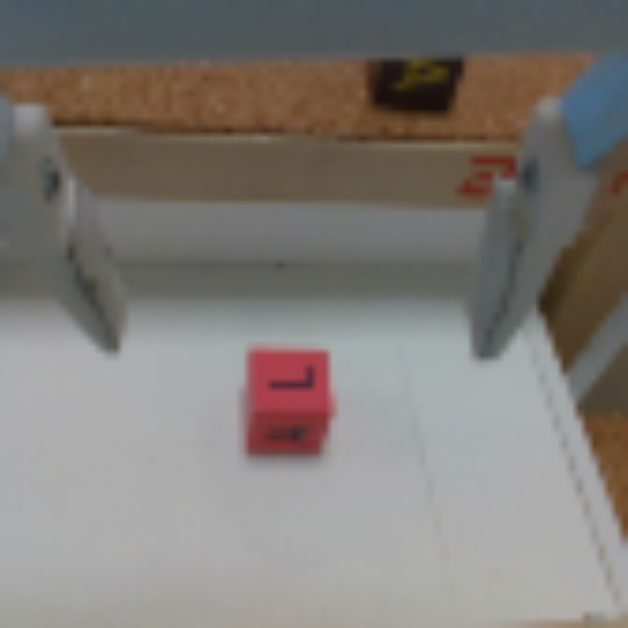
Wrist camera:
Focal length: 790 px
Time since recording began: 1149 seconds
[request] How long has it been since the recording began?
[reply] 1149 seconds
[request] Is the separation between the point at (422, 168) and the camera under 74 cm?
[reply] Yes
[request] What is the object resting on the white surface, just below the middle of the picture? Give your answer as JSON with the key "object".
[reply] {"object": "red cube-shaped block with black markings"}
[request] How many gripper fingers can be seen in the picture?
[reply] Two gripper fingers can be seen.
[request] The point at (362, 242) closer than the point at (362, 586)?
[reply] No
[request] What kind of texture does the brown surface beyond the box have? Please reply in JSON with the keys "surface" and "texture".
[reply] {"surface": "brown surface beyond the box", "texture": "speckled and grainy, like cork"}
[request] Let me know the depth of the spot located at (287, 399).
[reply] About 33.2 cm
